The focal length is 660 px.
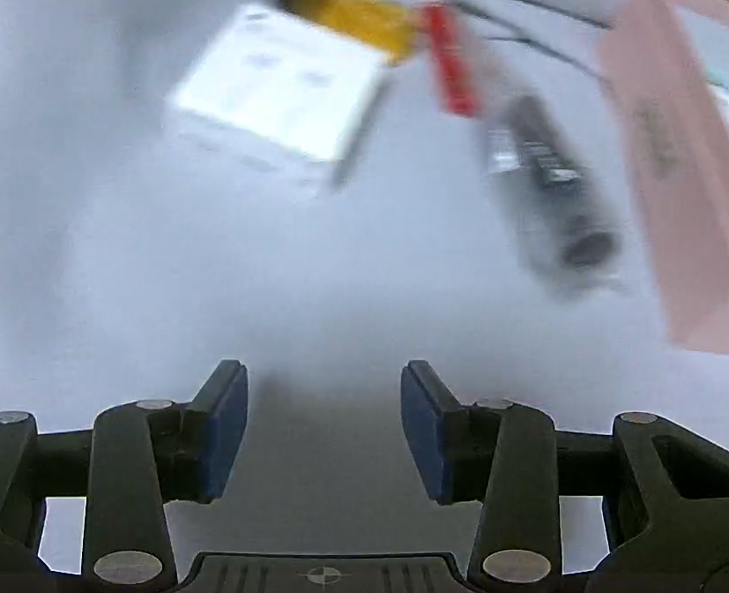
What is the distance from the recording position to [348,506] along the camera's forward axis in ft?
0.64

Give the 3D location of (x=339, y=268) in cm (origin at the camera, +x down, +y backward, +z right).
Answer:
(-1.0, -23.7, -0.9)

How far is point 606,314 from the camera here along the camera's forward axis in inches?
10.24

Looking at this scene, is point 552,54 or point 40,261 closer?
point 40,261

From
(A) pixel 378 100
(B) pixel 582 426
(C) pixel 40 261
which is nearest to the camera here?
(C) pixel 40 261

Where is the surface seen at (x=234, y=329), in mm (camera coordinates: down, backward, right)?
(11, -213, -42)

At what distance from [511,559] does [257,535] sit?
0.13 m

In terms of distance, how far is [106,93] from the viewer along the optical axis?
22.7 cm

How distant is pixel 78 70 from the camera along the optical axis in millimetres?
220

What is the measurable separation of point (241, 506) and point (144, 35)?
7.32 inches

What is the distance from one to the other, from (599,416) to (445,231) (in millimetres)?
93

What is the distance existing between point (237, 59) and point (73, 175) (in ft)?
0.26

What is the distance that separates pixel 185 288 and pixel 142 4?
0.13 m

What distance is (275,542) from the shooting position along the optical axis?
18.4 centimetres

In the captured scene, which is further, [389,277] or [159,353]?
[389,277]

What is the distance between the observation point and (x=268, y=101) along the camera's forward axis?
9.38 inches

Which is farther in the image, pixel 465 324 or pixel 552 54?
pixel 552 54

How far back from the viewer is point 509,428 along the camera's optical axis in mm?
98

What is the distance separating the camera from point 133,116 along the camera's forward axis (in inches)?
9.32

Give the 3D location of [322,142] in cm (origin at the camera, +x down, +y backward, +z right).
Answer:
(-5.5, -23.5, -1.5)

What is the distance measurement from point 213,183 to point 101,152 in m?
0.04

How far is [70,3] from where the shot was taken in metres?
0.22

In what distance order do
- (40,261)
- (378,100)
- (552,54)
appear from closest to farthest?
(40,261) < (378,100) < (552,54)
